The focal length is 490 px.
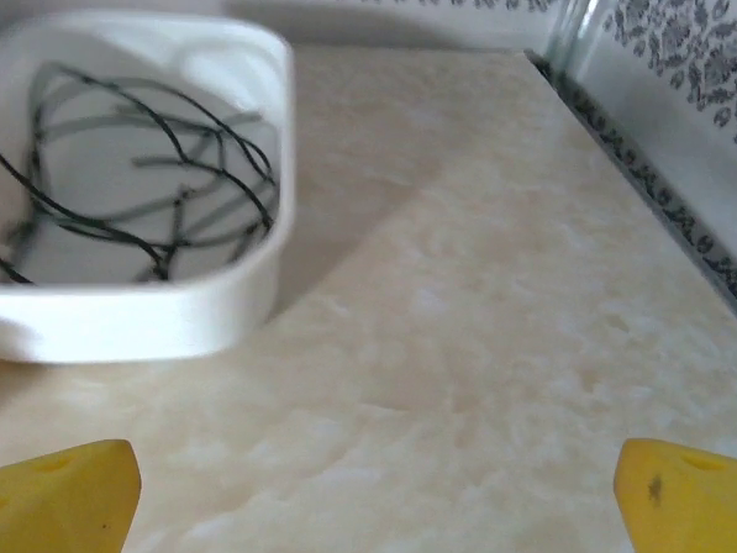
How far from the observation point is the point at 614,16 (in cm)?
47.5

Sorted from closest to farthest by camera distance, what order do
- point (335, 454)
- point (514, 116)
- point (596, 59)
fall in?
point (335, 454)
point (514, 116)
point (596, 59)

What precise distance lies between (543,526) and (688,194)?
0.331 metres

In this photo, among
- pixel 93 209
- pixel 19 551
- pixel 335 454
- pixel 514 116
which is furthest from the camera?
pixel 514 116

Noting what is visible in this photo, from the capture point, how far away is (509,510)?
0.642ft

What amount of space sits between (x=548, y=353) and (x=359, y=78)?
11.92 inches

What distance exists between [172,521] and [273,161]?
0.732ft

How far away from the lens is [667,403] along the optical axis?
23.8 centimetres

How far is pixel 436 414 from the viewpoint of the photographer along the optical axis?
0.222 meters

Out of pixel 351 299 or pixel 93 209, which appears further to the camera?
pixel 93 209

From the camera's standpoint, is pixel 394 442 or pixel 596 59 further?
pixel 596 59

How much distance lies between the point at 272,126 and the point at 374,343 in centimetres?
19.4

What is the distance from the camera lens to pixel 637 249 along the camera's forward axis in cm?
31.6

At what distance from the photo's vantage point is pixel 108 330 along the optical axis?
193 millimetres

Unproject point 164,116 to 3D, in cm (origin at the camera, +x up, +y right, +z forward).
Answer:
(11.1, -14.1, 33.8)

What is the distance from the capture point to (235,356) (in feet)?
0.757

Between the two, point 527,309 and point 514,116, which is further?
point 514,116

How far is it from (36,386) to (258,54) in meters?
0.243

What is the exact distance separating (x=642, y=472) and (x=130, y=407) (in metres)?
0.197

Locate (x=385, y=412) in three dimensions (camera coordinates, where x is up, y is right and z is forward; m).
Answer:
(-0.062, 0.008, 0.220)

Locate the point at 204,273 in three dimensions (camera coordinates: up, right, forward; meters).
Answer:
(0.002, -0.087, 0.260)

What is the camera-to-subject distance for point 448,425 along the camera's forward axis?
0.219 meters

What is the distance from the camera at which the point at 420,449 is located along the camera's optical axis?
0.209 m
